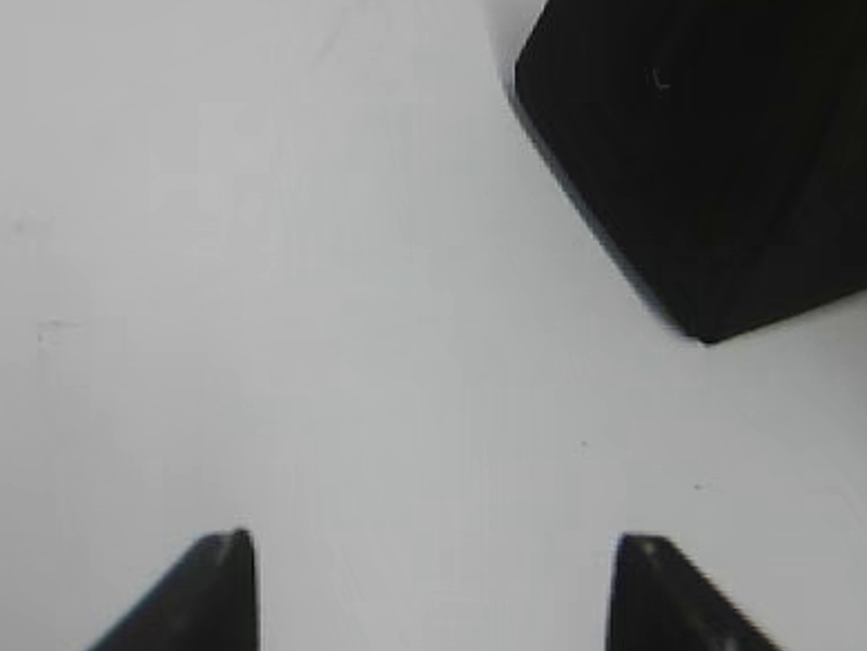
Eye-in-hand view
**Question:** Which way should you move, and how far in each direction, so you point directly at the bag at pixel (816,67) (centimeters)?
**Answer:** 10.8 right, then 3.1 up

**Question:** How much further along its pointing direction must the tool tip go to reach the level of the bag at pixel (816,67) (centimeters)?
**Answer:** 21.3

